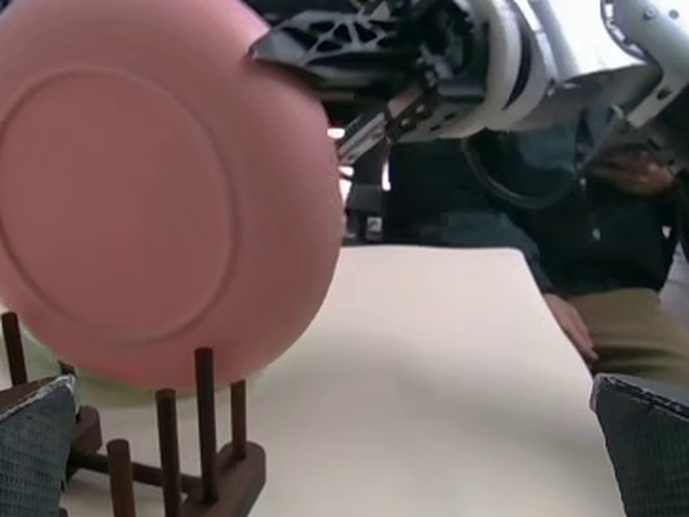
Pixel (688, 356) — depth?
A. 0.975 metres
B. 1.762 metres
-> A. 0.975 metres
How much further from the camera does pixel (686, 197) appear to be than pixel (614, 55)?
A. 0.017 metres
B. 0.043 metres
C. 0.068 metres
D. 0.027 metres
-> C. 0.068 metres
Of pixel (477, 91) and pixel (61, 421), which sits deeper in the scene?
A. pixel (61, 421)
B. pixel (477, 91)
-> B. pixel (477, 91)
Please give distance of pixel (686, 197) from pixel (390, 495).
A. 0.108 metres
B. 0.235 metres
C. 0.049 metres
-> B. 0.235 metres
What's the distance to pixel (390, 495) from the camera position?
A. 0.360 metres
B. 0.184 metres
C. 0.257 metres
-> A. 0.360 metres
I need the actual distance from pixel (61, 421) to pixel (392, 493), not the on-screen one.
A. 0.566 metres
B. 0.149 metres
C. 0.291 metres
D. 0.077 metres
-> C. 0.291 metres
